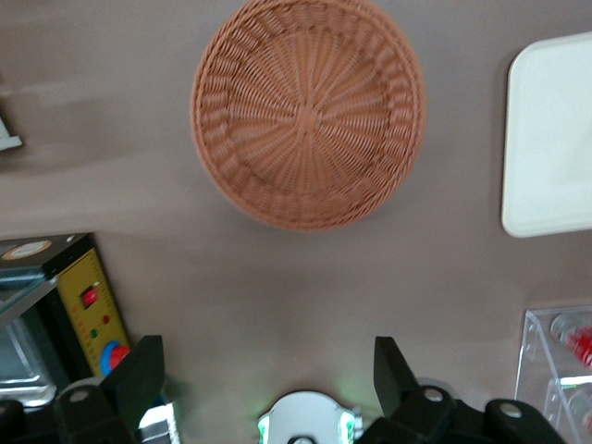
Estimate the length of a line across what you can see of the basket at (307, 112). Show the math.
Actual span ~ 29.1 cm
Edges: (191, 115), (426, 115)
Apparent span = 426 - 191 = 235 px
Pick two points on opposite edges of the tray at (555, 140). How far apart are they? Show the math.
Actual span ~ 27.0 cm
Edges: (546, 40), (546, 234)
Apparent span = 234 - 40 = 194 px
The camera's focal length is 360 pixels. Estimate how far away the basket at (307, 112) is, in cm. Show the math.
Distance from the camera = focal length * actual span / apparent span = 360 * 29.1 / 235 = 44.6 cm
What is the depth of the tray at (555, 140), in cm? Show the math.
Distance from the camera = focal length * actual span / apparent span = 360 * 27.0 / 194 = 50.1 cm
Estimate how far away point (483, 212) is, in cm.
53.7
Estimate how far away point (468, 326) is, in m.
0.615
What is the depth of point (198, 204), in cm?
55.2
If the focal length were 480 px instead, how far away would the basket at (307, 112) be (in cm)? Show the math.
Distance from the camera = focal length * actual span / apparent span = 480 * 29.1 / 235 = 59.4 cm
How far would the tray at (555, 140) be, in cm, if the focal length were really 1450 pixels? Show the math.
Distance from the camera = focal length * actual span / apparent span = 1450 * 27.0 / 194 = 201.8 cm
